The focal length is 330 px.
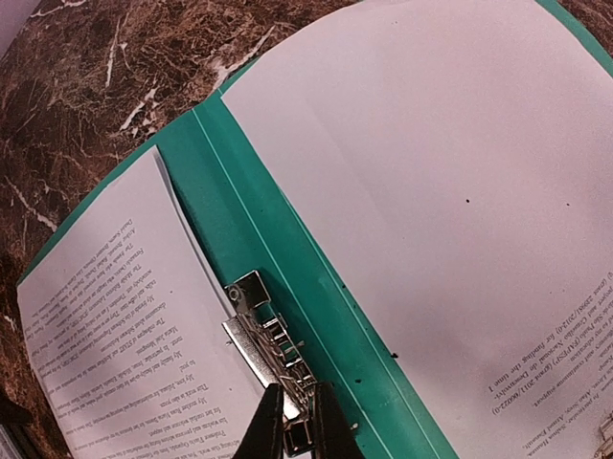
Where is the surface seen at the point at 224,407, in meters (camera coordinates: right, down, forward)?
(-0.038, 0.093, 0.152)

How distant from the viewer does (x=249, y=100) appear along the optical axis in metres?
0.177

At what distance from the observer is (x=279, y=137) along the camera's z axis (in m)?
0.169

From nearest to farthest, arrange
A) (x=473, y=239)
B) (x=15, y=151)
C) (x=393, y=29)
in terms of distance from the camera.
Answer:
(x=473, y=239) < (x=393, y=29) < (x=15, y=151)

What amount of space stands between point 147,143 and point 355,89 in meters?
0.134

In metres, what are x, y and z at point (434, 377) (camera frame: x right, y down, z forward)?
(0.063, 0.069, 0.133)

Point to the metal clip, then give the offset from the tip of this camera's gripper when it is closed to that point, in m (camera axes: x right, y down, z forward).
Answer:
(263, 339), offset (-0.016, -0.002, 0.050)

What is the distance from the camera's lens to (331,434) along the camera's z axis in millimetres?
65

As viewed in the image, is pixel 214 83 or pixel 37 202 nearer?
pixel 214 83

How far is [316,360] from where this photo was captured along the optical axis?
148 mm

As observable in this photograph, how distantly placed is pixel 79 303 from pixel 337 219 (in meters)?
0.182

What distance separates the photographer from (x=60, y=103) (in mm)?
236

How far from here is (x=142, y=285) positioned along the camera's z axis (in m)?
0.174

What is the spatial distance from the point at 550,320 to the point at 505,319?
0.026 metres

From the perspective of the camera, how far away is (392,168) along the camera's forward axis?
0.152 m

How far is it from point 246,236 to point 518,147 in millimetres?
148

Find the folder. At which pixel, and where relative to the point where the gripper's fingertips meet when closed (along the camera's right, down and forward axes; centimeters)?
(287, 239), offset (-0.5, -4.7, 6.7)

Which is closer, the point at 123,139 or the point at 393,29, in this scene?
the point at 393,29

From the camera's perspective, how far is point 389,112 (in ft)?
0.512
